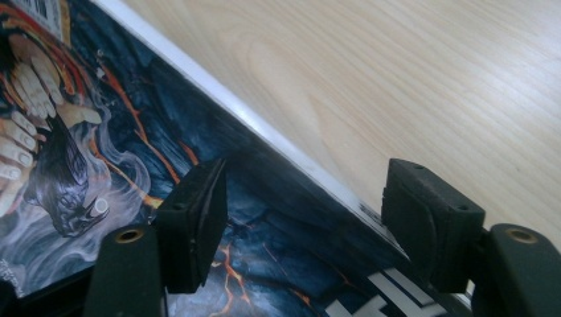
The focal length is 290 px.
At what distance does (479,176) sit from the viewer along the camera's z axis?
0.163m

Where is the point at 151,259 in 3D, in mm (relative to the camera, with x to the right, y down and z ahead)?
(-24, 19, 54)

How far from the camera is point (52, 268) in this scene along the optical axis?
0.457 feet

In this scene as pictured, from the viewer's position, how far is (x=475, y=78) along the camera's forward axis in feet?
0.643

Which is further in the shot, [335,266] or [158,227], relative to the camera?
[335,266]

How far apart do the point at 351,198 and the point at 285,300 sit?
6.3 centimetres

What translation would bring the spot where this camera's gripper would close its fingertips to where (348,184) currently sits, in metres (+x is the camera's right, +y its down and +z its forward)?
(0.030, 0.008, 0.052)

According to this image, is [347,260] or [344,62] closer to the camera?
[347,260]

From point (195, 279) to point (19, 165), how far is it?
0.468ft

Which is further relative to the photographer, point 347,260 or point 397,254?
point 347,260

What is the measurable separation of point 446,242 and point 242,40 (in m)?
0.204

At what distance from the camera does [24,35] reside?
0.373 ft

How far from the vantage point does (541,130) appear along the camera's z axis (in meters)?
0.175

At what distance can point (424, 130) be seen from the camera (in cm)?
17.9

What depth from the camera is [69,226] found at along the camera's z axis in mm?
144

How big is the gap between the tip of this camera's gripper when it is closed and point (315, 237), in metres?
0.030

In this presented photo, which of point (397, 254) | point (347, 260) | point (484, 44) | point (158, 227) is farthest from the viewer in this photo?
point (484, 44)

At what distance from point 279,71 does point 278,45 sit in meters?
0.027

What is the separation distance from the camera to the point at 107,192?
5.56 inches

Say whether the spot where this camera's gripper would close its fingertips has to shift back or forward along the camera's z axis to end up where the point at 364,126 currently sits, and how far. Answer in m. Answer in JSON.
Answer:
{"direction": "forward", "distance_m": 0.070}

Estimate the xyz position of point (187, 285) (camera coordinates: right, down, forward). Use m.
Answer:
(-0.021, 0.029, 0.065)

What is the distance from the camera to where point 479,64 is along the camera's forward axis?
0.202 meters

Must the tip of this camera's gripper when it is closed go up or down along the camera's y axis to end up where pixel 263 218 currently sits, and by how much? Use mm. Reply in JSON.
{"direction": "down", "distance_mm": 20}

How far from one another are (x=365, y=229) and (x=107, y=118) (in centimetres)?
12.2

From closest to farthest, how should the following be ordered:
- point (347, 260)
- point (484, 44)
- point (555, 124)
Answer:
point (347, 260)
point (555, 124)
point (484, 44)

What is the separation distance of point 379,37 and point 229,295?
0.666 feet

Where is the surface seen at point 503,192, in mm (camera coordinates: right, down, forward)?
(123, 19, 157)
